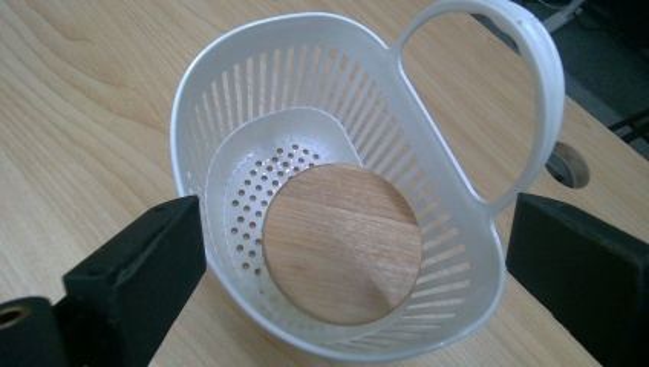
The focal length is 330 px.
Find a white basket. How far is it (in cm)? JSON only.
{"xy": [296, 97], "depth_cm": 21.8}
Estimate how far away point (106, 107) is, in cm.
23.2
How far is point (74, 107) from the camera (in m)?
0.227
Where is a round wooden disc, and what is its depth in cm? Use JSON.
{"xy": [342, 230], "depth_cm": 13.7}
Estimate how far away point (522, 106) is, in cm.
32.6
